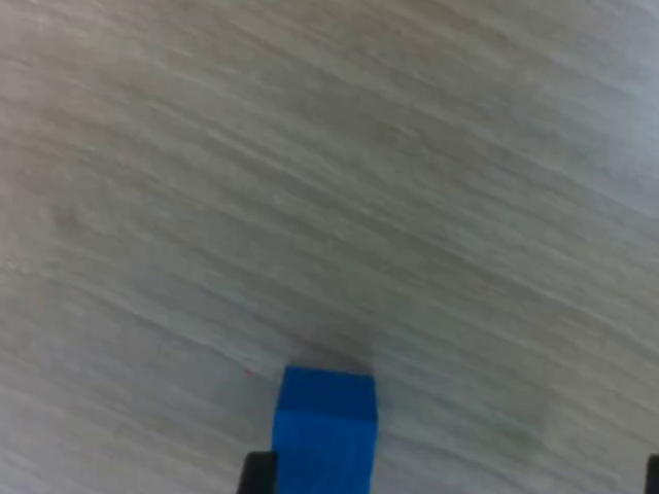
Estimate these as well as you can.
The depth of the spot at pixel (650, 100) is 0.153 meters.
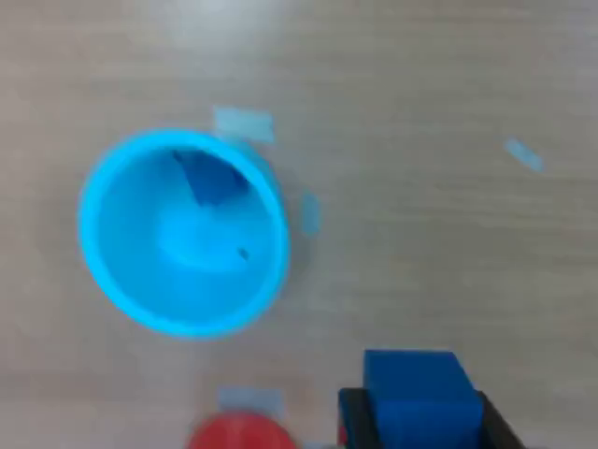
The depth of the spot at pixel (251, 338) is 0.366 meters.
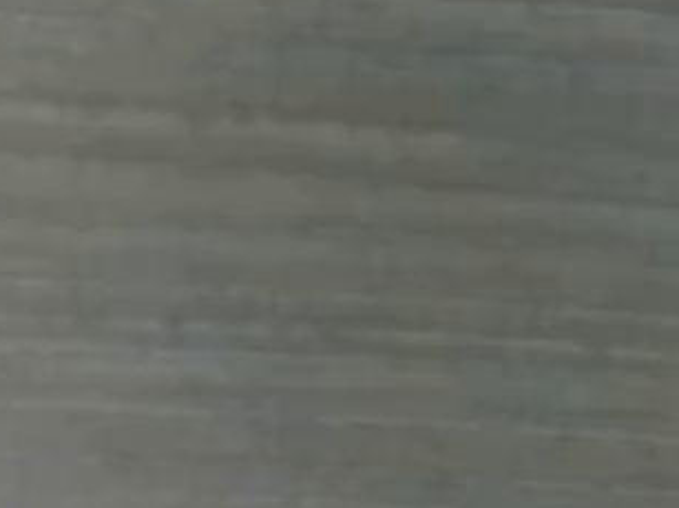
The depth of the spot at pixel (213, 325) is 0.170 meters.
